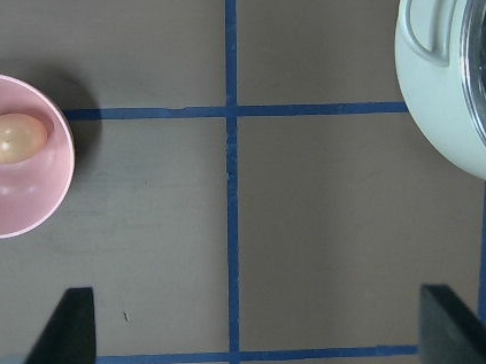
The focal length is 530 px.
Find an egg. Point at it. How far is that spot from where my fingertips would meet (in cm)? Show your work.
Where the fingertips would meet: at (253, 299), depth ≈ 16.0 cm
Egg: at (10, 138), depth ≈ 43.9 cm
Forward = object depth - fingertip depth = 43.9 - 16.0 = 27.9 cm
Right of the fingertips ≈ -18.0 cm
Down from the fingertips ≈ -3.2 cm
Distance = sqrt(forward^2 + right^2 + down^2) = sqrt(27.9^2 + (-18.0)^2 + (-3.2)^2) = 33.4 cm
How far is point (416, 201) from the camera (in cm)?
49.4
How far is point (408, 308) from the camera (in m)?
0.508
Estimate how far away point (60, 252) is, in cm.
49.4
